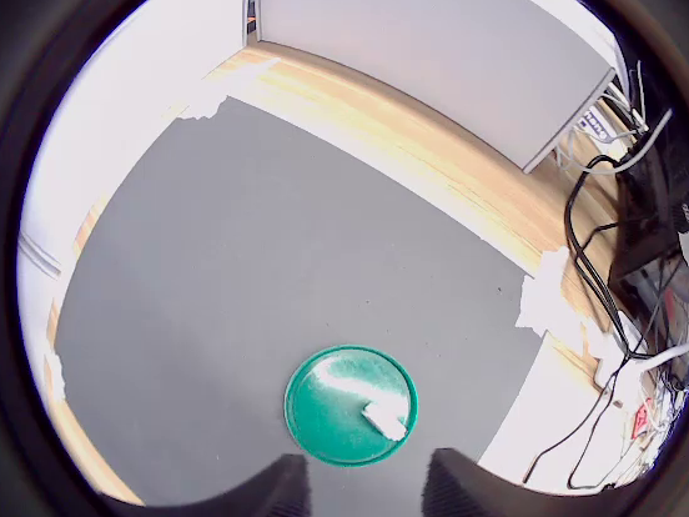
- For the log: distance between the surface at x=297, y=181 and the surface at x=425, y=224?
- They're about 3.9 inches apart.
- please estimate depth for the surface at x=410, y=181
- It's 10.5 inches away.
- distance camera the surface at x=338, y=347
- Looks like 8.5 inches.
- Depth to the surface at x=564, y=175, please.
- Approximately 11.5 inches.
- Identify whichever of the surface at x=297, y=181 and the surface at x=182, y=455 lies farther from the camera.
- Farther: the surface at x=297, y=181
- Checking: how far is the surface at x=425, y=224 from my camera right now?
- Maybe 10.1 inches.
